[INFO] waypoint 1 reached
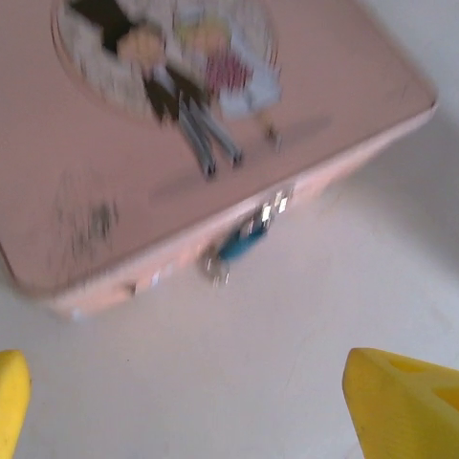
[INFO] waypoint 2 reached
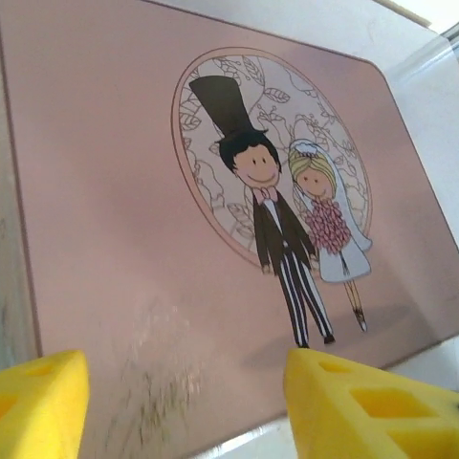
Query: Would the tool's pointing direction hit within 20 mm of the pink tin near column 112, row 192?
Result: no
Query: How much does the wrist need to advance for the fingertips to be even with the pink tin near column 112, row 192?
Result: It's 44 mm.
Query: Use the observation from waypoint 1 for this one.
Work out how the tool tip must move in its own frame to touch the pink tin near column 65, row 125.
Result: You'd move 53 mm left, 41 mm up and 100 mm forward.
